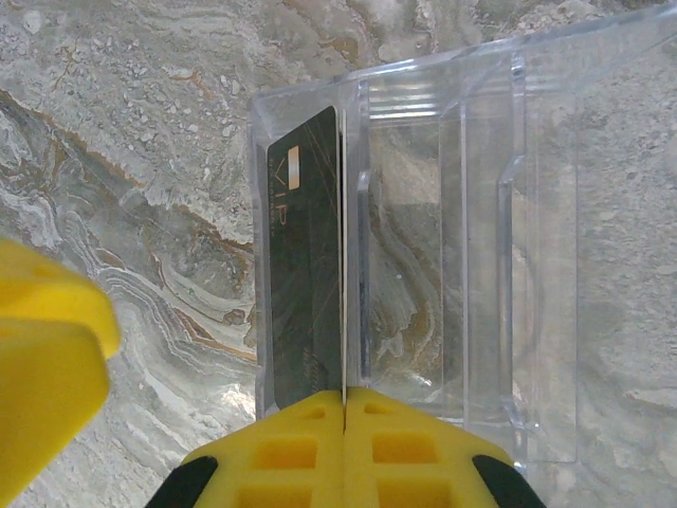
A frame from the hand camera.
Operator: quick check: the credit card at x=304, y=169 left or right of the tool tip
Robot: Left.
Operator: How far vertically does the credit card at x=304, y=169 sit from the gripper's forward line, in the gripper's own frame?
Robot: Up 4.6 cm.
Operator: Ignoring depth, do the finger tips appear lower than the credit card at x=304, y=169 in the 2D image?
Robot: Yes.
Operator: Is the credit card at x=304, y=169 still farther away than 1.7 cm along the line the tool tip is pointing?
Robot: Yes.
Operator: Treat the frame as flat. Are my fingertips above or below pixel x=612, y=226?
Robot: Below.
